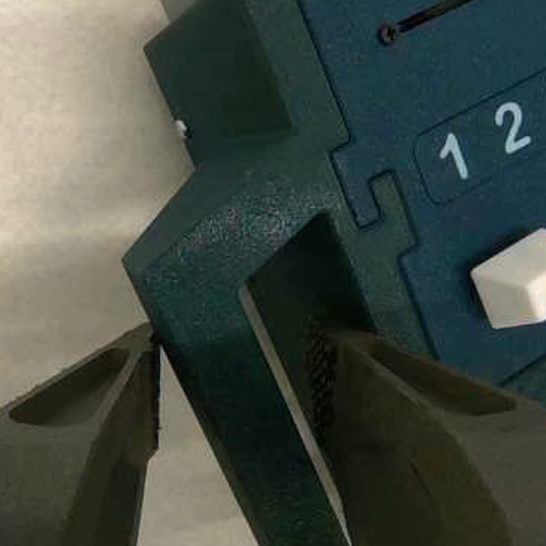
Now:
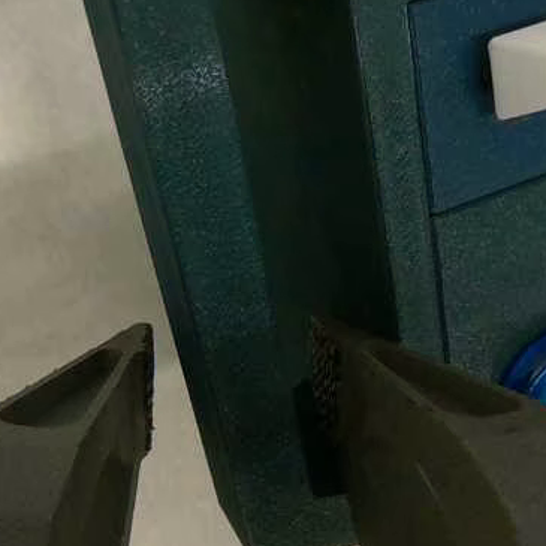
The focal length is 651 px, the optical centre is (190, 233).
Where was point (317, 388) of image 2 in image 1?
on the gripper
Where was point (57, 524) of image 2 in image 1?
on the gripper
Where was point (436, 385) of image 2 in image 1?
on the gripper
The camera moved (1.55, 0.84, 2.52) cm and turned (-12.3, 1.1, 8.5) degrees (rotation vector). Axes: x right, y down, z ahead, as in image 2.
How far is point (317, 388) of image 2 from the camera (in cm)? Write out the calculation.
In image 1: it moves with the camera, so can't triangulate
Depth ≈ 13.3 cm
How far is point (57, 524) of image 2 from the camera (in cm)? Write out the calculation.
In image 1: it moves with the camera, so can't triangulate
Depth ≈ 6.9 cm
